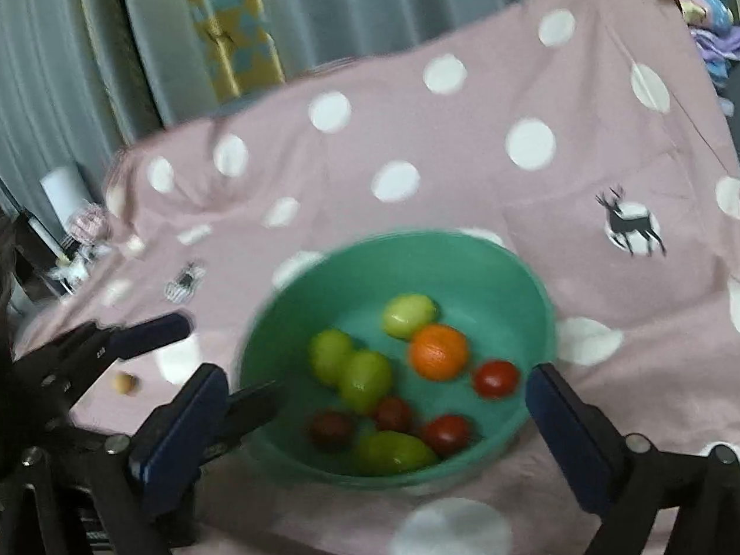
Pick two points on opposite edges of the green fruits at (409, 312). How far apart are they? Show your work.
True size ~ 4.6 cm
Edge pixels: (384, 331), (429, 298)
Apparent size = sqrt((429 - 384)**2 + (331 - 298)**2) = 56 px
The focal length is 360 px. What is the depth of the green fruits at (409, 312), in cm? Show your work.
Depth = focal length * true size / apparent size = 360 * 4.6 / 56 = 29.6 cm
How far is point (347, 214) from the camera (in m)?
0.495
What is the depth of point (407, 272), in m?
0.303
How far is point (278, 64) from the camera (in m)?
0.934
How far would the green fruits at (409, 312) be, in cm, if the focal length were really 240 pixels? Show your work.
Depth = focal length * true size / apparent size = 240 * 4.6 / 56 = 19.7 cm
